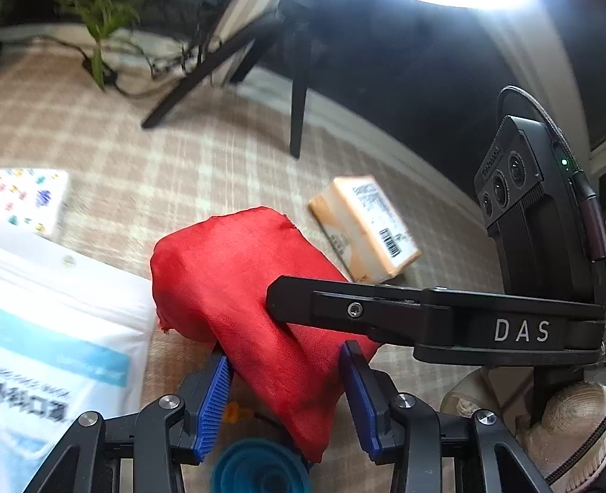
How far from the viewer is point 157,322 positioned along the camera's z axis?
158 millimetres

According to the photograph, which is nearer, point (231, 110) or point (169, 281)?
point (169, 281)

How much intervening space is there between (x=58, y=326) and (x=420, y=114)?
1.844 ft

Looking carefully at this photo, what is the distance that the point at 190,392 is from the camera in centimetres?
7.6

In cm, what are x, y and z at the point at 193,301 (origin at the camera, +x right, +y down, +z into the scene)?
(-4.3, 2.1, 10.6)

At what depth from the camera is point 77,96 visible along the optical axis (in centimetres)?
19.2

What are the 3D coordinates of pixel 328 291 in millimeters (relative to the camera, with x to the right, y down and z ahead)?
(9, 16, 100)

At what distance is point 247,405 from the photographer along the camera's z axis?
0.532 ft

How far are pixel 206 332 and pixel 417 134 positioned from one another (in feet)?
1.738

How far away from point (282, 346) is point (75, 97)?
30.9 cm

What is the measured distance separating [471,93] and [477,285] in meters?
0.367

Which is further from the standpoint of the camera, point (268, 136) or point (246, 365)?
point (268, 136)

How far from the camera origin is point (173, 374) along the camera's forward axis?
147 mm

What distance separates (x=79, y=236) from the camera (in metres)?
0.149

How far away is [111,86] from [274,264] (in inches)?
11.15

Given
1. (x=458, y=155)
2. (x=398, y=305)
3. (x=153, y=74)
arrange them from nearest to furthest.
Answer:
(x=398, y=305)
(x=153, y=74)
(x=458, y=155)

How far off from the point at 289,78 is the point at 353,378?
0.417 meters

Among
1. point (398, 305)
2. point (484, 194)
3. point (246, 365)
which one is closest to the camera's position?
point (398, 305)

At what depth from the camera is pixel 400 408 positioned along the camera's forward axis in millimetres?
69

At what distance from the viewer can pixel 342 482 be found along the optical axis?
0.164m

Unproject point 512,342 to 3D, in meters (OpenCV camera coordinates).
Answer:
(0.060, 0.025, 0.061)

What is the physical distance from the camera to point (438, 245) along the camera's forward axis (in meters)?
0.443

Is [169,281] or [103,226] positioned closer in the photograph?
[169,281]
